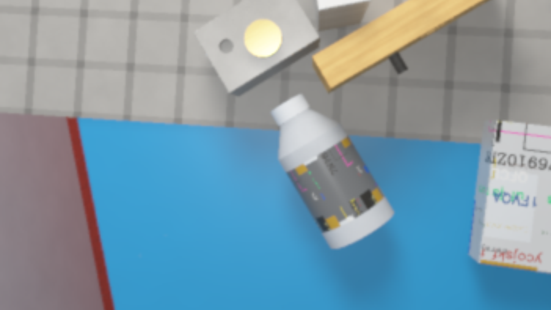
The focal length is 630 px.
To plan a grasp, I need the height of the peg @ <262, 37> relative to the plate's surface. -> 0.008 m
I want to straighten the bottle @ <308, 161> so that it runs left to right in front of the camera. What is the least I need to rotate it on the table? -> 59°
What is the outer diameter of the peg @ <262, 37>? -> 0.028 m
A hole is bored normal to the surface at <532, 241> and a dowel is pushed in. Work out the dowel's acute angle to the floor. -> 90°
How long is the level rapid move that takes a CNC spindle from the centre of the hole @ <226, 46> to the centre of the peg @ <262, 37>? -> 0.029 m
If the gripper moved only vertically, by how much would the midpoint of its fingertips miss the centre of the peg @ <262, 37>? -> 0.123 m
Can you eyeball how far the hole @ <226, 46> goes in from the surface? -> 0.006 m
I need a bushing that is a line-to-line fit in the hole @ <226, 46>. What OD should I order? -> 0.011 m
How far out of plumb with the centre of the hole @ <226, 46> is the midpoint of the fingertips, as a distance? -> 0.127 m
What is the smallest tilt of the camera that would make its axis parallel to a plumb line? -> 4°
